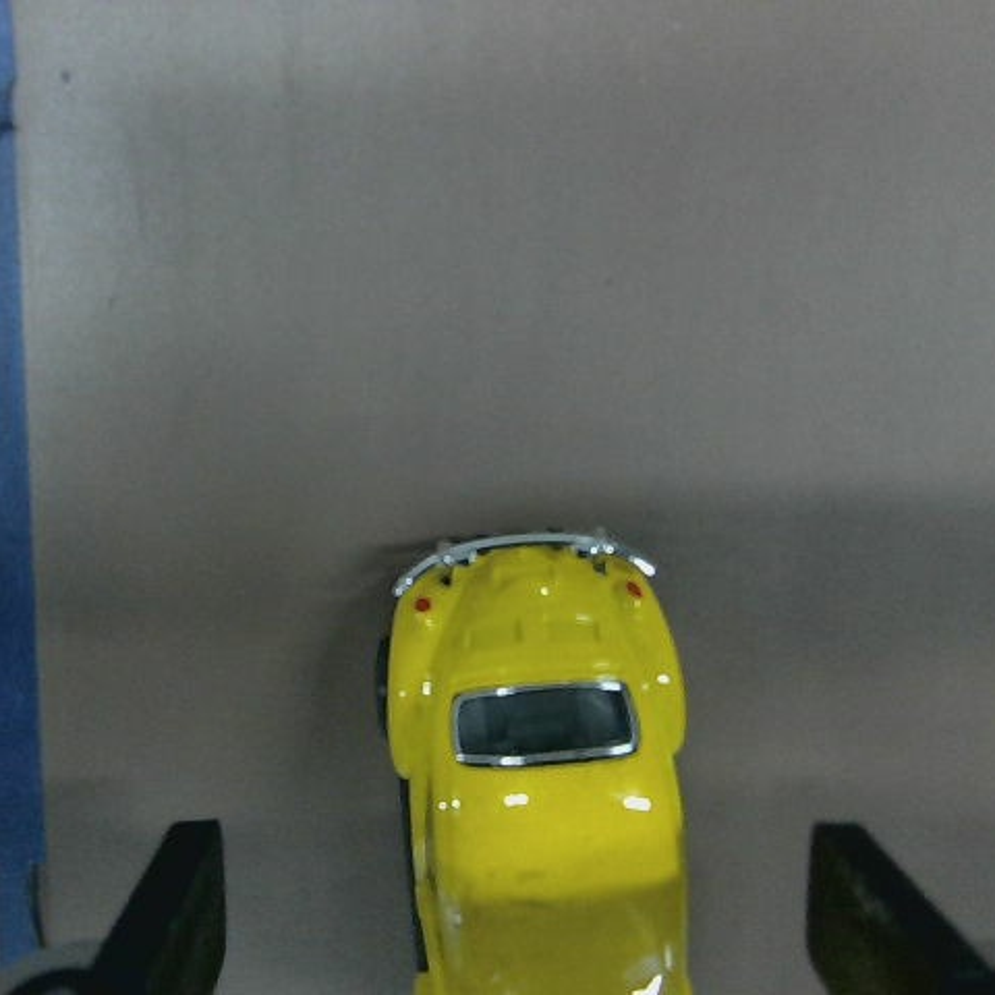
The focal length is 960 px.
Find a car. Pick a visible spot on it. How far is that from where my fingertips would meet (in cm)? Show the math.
Where the fingertips would meet: pixel (506, 845), depth ~ 16.0 cm
Car: pixel (531, 693), depth ~ 13.7 cm
Ahead = object depth - fingertip depth = 13.7 - 16.0 = -2.3 cm
Right of the fingertips ~ 0.2 cm
Down from the fingertips ~ -3.0 cm
Straight-line distance = sqrt(ahead**2 + right**2 + down**2) = sqrt((-2.3)**2 + 0.2**2 + (-3.0)**2) = 3.8 cm
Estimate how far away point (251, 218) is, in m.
0.16
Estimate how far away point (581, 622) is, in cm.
14.3
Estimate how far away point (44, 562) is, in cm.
16.7
